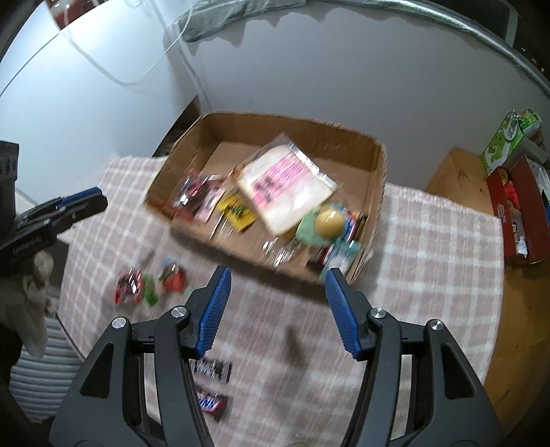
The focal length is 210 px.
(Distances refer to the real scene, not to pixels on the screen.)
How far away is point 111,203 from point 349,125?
2.383ft

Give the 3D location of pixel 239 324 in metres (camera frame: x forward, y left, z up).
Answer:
(0.214, 0.041, -0.120)

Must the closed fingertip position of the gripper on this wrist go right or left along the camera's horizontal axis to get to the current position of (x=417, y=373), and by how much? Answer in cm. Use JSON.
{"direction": "right", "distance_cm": 5.4}

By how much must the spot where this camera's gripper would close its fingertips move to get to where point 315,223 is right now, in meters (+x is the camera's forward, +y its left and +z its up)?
(0.072, -0.037, 0.031)

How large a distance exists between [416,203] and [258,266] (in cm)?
21.6

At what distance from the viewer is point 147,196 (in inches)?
9.22

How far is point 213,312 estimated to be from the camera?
79 mm

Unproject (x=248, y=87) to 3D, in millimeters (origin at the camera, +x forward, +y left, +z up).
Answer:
(620, 95, 440)

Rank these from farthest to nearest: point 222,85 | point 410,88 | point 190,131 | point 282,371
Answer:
point 222,85
point 410,88
point 190,131
point 282,371

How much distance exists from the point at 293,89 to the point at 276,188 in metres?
0.522

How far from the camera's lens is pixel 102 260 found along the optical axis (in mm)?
285

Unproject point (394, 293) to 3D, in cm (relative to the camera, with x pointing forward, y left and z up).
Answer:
(19.6, -13.1, -8.4)

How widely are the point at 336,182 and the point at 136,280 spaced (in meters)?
0.292

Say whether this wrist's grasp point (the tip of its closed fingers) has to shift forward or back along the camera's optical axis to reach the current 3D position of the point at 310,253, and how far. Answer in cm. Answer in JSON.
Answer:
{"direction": "forward", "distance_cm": 9.6}

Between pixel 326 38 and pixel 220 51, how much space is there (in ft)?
1.062

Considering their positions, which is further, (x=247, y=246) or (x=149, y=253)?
(x=149, y=253)

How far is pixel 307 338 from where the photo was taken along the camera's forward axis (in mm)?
196

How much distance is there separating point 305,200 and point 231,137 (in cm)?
17.4

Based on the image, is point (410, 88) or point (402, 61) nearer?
point (402, 61)

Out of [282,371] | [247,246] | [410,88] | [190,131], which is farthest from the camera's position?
[410,88]

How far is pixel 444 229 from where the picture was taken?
0.209m

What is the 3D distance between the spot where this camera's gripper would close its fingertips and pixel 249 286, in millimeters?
115

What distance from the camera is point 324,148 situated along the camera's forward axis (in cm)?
25.9

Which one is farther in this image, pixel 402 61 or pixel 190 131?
pixel 402 61

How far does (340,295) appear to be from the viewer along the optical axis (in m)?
0.093

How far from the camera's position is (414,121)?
52.6 centimetres

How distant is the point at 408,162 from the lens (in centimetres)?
69.5
